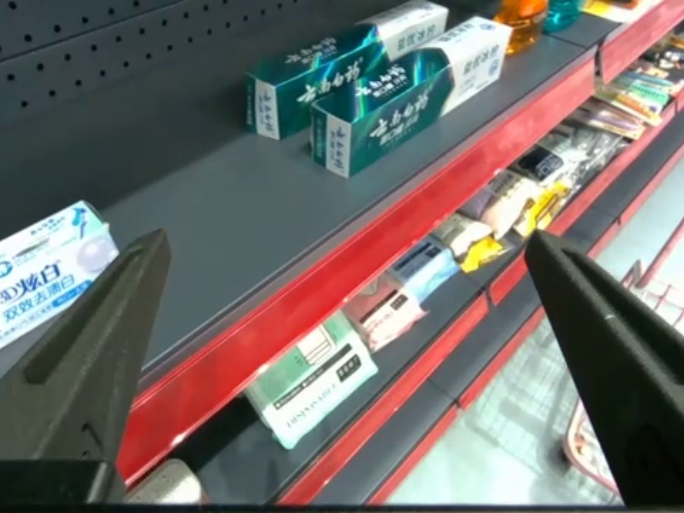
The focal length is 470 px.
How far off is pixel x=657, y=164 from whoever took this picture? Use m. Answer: Around 1.664m.
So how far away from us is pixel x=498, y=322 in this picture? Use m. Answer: Looks like 1.223m.
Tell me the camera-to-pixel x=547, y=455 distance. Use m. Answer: Somewhere near 1.141m.
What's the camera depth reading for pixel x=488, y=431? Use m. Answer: Looks like 1.164m.
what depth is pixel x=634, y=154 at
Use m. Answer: 1.113m from the camera.
